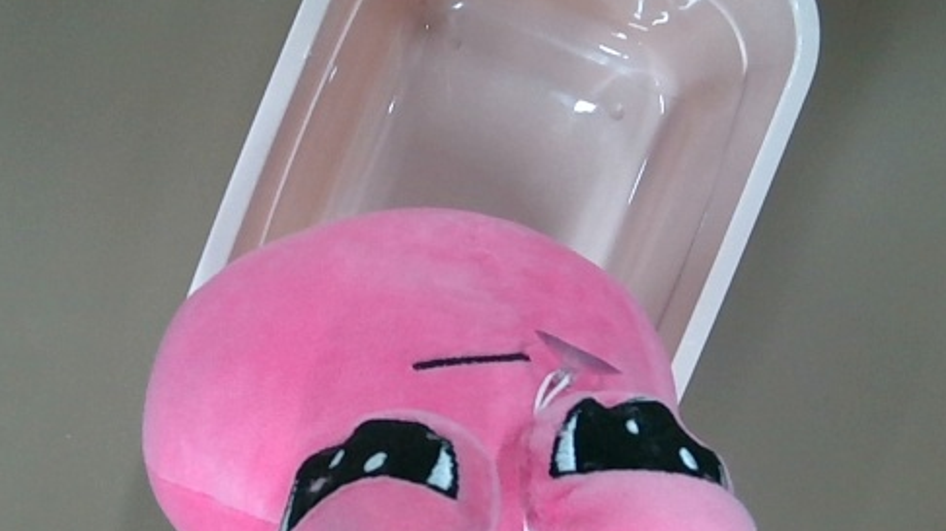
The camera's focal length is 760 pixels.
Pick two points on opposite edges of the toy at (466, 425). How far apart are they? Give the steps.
True span ≈ 15.0 cm
Edge pixels: (171, 516), (667, 364)
Span in the image = √((667 - 171)² + (516 - 364)²) = 519 px
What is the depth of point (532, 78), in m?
0.476
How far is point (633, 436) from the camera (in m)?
0.175
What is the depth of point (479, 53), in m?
0.474
